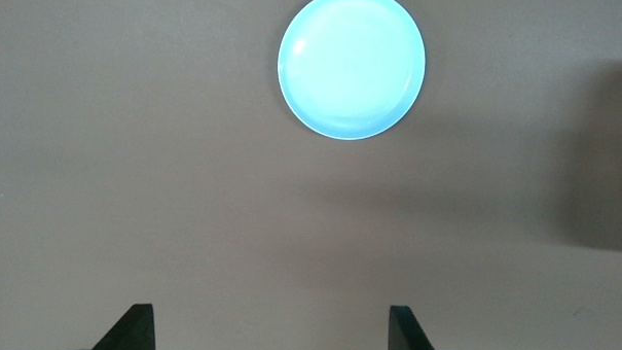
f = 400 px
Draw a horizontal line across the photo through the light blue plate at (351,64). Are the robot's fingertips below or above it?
below

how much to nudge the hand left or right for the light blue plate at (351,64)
8.1cm right

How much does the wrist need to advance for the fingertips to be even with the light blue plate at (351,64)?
36.9cm

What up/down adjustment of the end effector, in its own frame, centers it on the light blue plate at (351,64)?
17.7cm up

